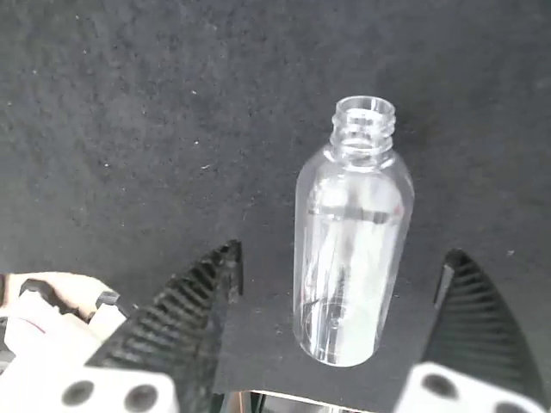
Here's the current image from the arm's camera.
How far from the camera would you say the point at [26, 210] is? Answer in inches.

It's roughly 8.6 inches from the lens.

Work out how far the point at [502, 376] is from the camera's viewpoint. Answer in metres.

It's 0.076 metres away.

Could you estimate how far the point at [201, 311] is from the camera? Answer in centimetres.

9.8 centimetres, roughly.

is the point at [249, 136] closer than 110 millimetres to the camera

no

